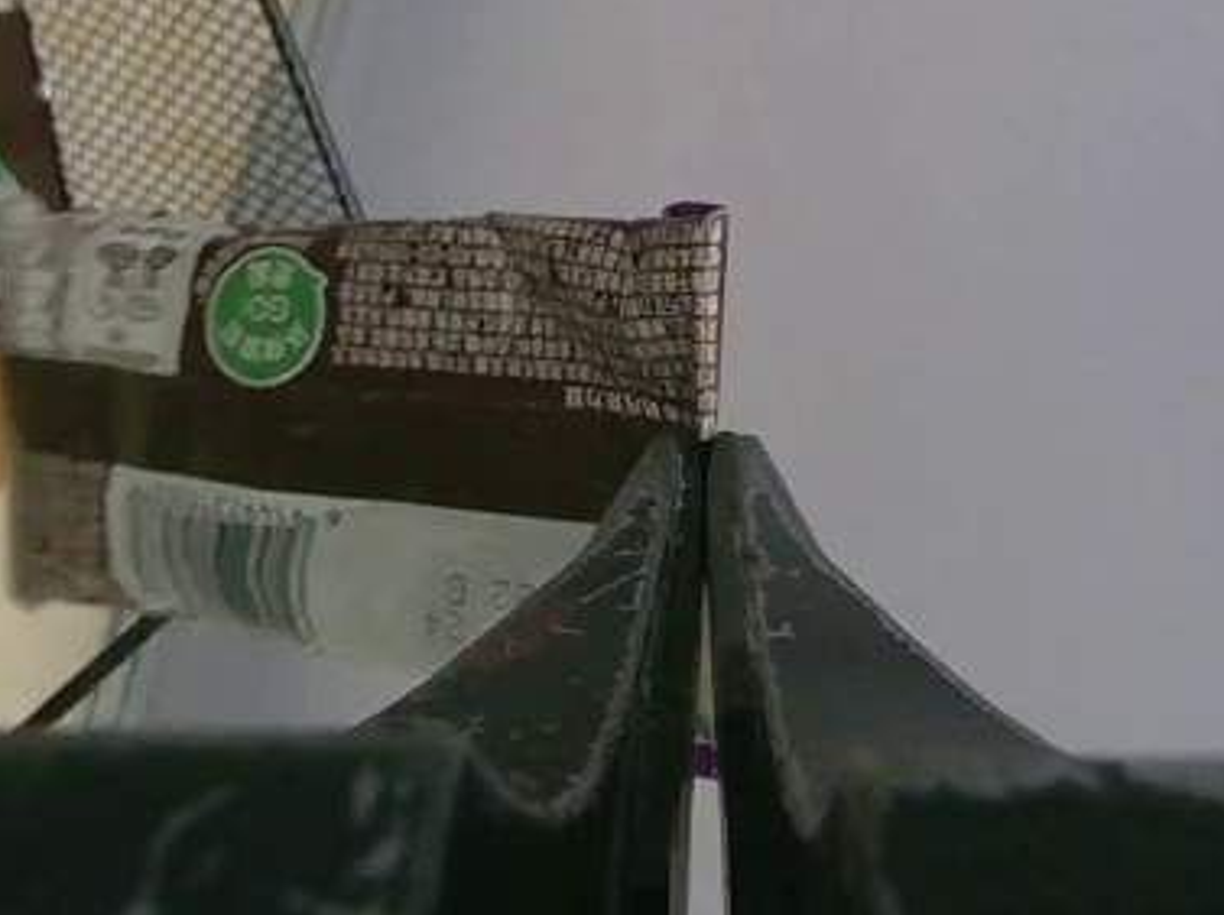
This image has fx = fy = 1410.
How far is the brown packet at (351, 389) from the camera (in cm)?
16.5
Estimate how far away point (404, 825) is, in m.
0.032
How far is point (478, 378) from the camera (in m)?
0.157
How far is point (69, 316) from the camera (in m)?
0.180
